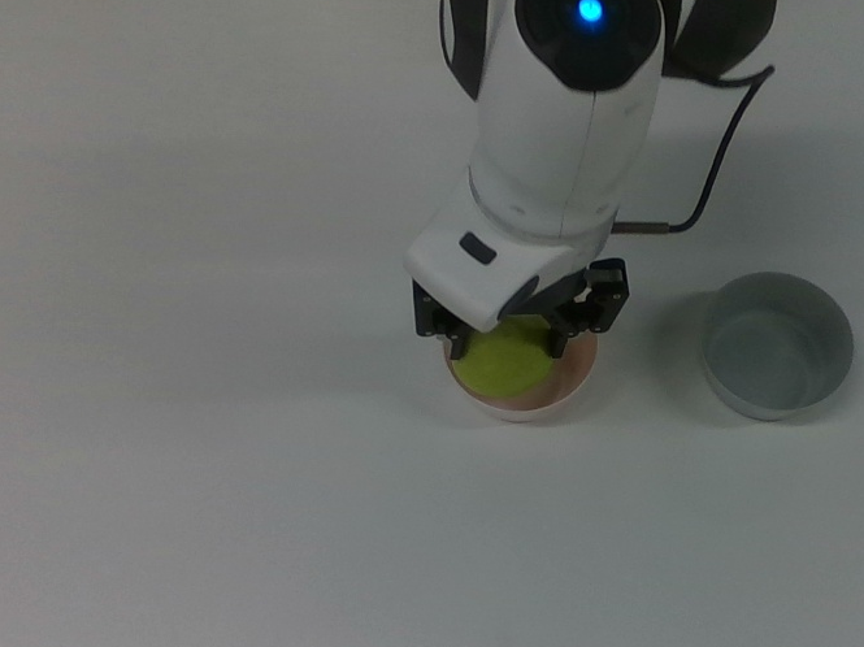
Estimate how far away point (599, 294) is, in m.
0.76
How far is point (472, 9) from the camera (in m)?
0.57
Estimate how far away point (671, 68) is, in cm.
63.3
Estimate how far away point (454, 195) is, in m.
0.63
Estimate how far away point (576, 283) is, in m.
0.71
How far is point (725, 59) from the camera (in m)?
0.62
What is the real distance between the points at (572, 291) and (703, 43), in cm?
17.3
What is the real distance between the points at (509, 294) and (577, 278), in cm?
8.3
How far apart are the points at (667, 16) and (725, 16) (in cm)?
3.1
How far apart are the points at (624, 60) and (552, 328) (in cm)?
28.4
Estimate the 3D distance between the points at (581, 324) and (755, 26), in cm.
25.4
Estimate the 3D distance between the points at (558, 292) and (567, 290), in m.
0.006
